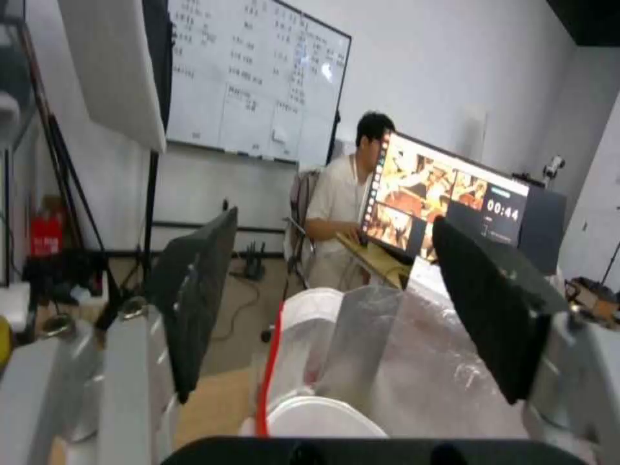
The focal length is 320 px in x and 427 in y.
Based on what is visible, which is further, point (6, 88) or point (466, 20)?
point (466, 20)

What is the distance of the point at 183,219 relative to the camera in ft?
8.92

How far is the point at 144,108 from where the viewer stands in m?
1.28

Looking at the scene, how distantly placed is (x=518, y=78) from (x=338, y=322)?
5500 millimetres

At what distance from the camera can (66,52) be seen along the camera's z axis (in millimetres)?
2032

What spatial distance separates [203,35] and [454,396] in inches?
92.85

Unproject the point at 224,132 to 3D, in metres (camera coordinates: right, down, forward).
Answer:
(-0.675, -0.605, 2.484)

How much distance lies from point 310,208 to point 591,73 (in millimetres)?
5677

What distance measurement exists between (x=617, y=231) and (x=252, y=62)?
5172 millimetres

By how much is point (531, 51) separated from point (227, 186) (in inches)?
184.47

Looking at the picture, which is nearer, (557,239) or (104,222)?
(557,239)

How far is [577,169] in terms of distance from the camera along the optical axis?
4.98 metres

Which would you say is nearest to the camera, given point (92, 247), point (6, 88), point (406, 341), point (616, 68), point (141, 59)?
point (406, 341)

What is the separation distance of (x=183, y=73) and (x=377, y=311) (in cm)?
225.3

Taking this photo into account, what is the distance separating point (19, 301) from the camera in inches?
35.51

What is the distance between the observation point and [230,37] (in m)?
2.29

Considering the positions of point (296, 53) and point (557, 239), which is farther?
point (296, 53)

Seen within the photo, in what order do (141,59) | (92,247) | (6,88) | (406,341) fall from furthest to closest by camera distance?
1. (92,247)
2. (6,88)
3. (141,59)
4. (406,341)

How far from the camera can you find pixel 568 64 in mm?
5207

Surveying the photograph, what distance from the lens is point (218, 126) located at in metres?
2.45

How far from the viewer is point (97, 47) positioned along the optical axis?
123.4 cm

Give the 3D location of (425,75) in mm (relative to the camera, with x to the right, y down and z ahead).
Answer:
(1334, -1361, 3566)

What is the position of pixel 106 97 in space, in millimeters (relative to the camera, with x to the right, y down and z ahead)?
(-899, -456, 1373)
